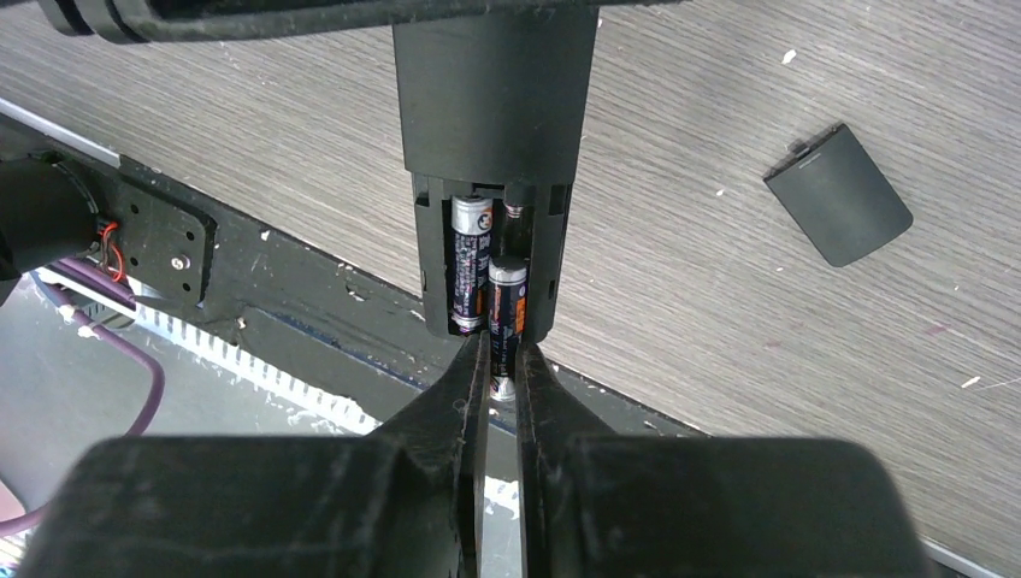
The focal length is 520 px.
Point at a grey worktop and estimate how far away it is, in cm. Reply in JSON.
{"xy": [723, 313], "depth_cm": 27.2}
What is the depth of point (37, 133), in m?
0.326
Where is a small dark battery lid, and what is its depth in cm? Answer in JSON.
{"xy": [839, 195], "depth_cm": 22.8}
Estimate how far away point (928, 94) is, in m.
0.210
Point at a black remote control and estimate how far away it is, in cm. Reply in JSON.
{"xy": [494, 96], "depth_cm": 10.0}
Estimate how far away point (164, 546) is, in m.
0.030
